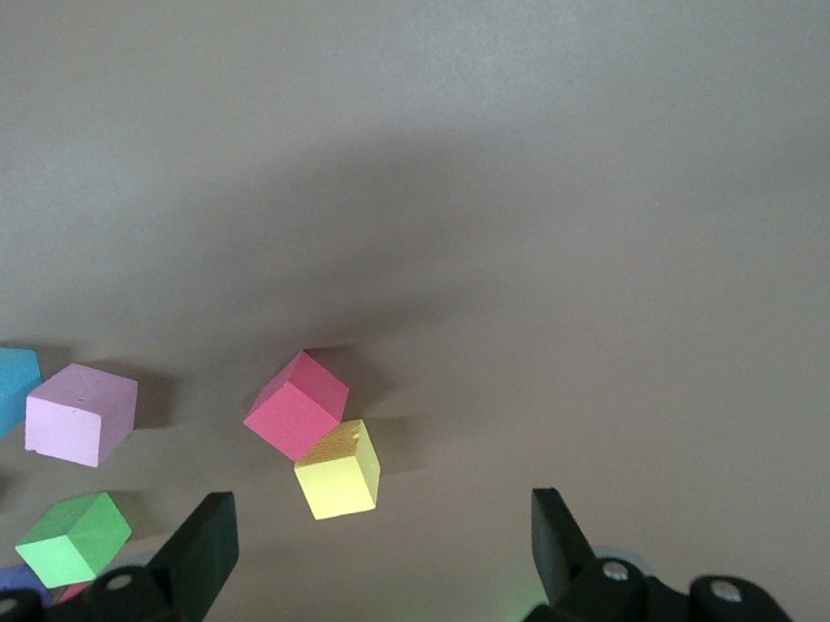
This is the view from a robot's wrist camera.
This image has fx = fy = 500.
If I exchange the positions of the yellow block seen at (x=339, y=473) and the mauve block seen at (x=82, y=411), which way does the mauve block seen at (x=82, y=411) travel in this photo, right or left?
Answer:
Right.
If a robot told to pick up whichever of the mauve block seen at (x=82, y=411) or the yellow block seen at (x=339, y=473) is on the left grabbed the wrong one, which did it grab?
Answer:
The yellow block.
